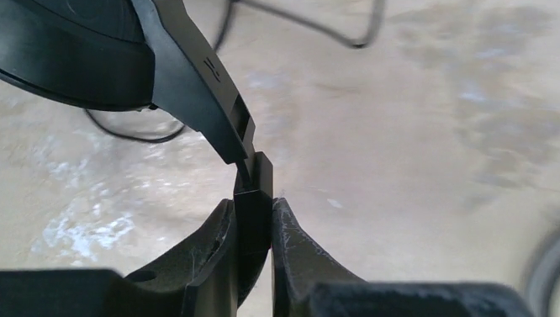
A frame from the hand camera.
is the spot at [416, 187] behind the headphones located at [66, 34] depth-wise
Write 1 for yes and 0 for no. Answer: 1
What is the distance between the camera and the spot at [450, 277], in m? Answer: 0.306 meters
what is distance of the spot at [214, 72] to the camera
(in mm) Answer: 111 millimeters
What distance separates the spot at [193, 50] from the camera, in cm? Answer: 10.3 centimeters
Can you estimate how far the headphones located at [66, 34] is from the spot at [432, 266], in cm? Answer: 30.7 centimeters
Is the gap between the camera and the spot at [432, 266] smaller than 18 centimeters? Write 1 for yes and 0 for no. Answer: 0
